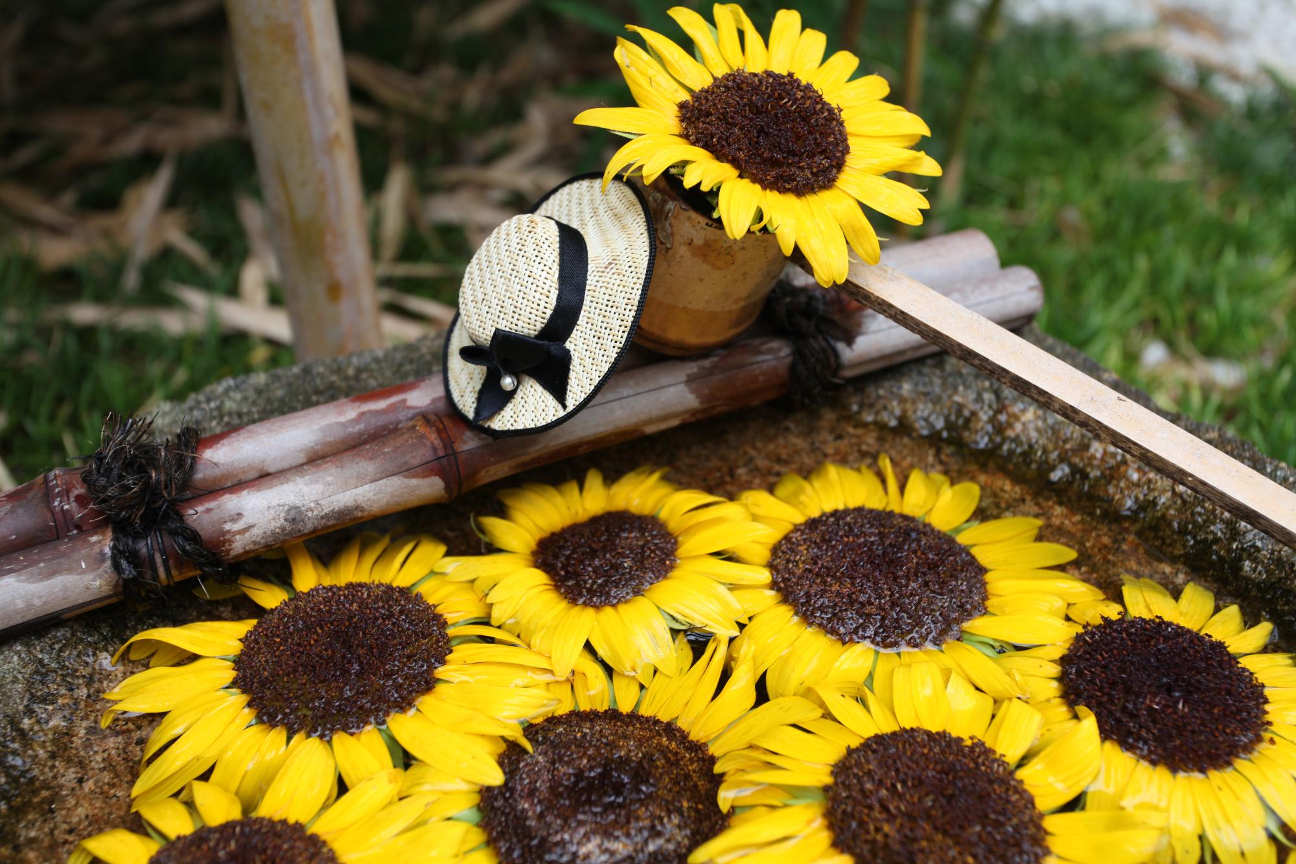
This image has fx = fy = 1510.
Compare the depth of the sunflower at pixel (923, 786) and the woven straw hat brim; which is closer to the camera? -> sunflower
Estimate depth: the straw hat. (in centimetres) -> 47.4
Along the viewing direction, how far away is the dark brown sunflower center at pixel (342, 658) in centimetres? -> 44.9
